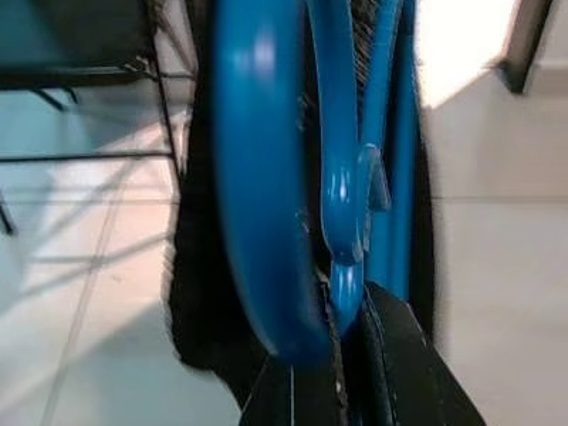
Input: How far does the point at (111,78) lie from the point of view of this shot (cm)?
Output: I'd say 92.2 cm.
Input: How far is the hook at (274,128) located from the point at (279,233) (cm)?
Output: Around 1.1 cm.
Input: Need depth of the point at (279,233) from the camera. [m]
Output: I'd estimate 0.063 m.
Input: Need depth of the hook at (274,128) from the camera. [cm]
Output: Maybe 6.1 cm.
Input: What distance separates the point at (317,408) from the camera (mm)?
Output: Looks like 69 mm.
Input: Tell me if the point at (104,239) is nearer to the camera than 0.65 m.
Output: no
